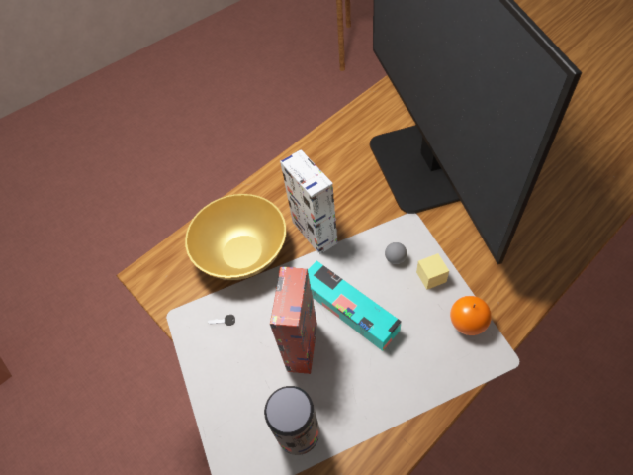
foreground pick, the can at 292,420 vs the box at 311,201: the can
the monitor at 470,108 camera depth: 77 centimetres
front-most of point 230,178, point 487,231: point 487,231
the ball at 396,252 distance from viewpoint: 90 centimetres
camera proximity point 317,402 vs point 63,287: point 317,402
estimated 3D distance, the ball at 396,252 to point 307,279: 23 centimetres
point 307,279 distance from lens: 73 centimetres
